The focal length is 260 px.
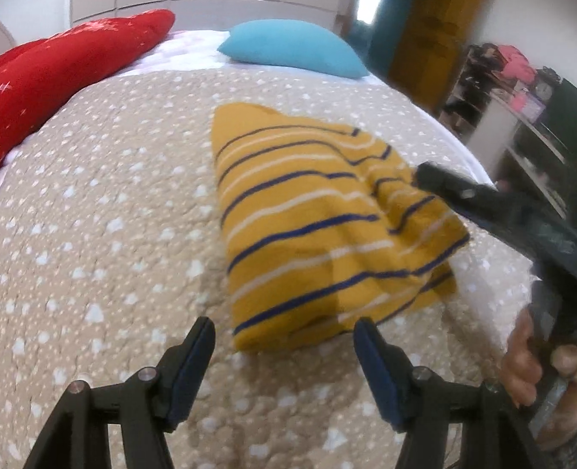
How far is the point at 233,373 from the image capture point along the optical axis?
0.525ft

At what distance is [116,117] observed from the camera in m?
0.35

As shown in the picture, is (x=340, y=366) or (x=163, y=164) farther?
(x=163, y=164)

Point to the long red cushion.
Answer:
(31, 94)

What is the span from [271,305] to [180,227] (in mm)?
131

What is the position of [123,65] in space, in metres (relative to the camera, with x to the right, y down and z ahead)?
(-0.479, -0.512, 0.543)

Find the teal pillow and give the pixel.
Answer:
(296, 49)

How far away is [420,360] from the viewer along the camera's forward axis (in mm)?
185

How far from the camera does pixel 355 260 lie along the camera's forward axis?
0.537ft

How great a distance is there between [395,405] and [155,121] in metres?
0.44

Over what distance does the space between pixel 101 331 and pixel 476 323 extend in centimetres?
35.2

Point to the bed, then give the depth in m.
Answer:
[74,245], 0.195 m

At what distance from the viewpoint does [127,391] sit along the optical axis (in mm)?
58

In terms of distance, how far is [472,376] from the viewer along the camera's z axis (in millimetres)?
177

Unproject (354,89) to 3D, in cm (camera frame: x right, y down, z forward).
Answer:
(16.4, -36.5, 57.0)

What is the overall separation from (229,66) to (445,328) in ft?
2.44

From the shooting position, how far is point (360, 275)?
0.531ft

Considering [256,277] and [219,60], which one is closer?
[256,277]

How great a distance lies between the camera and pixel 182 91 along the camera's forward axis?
42.3 cm

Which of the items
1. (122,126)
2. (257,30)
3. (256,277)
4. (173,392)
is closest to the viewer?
(173,392)
